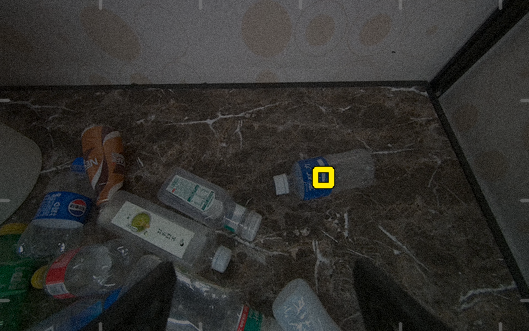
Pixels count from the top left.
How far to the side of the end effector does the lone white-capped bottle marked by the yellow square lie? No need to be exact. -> Right by 9 cm.
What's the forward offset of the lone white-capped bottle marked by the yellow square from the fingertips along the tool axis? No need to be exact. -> 18 cm.
